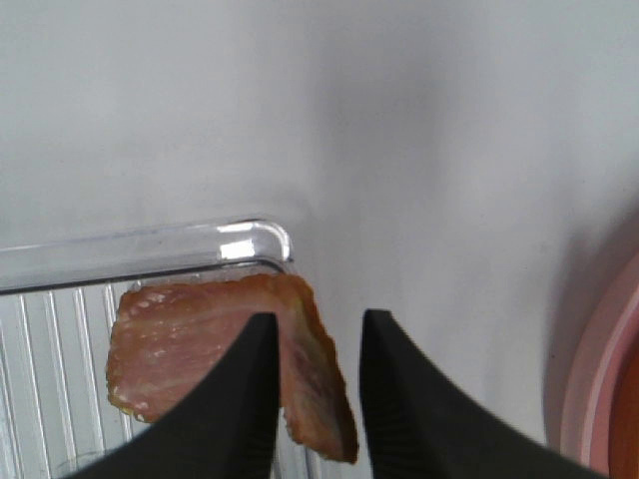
What's the z-distance of point x=422, y=214 from the camera (millimetres)? No need to be exact. Answer in JSON.
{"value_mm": 191}
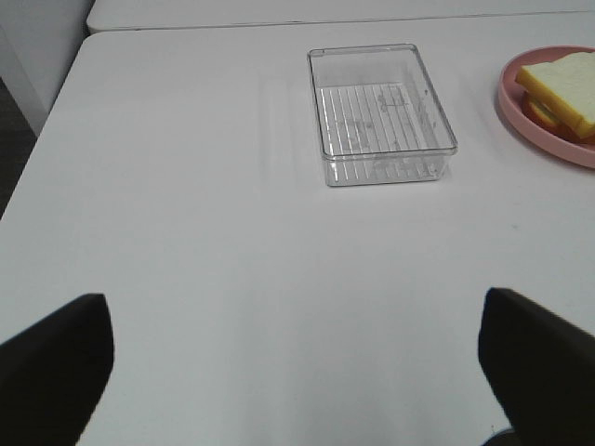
What's the z-distance of point x=381, y=201 from the camera (millimetres)? No need to be exact. Answer in JSON.
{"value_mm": 466}
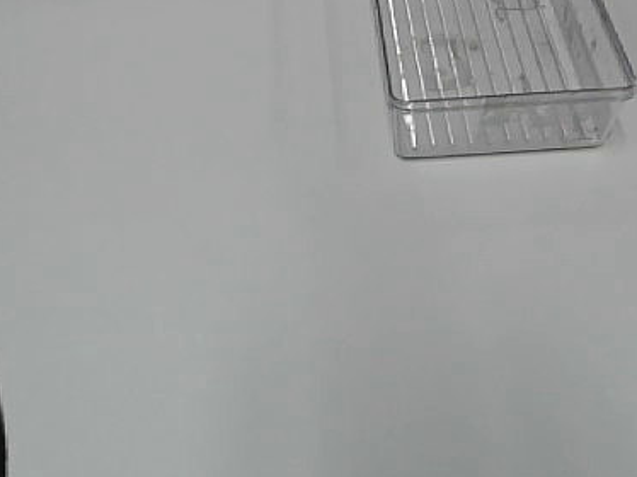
What's the z-distance of point x=94, y=92 from the camera (millimetres)? No need to be exact. Answer in JSON.
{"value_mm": 515}
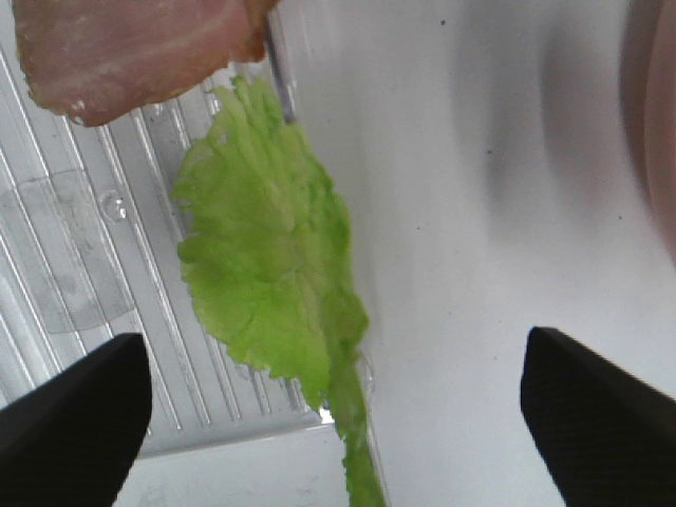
What's the z-distance of point x=546, y=374 from the camera (millimetres)? No need to be exact. Answer in JSON.
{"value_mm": 110}
